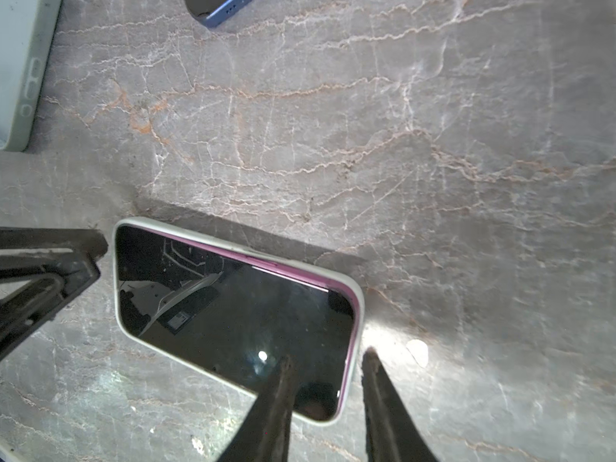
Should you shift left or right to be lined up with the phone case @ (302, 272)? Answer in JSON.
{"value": "left"}
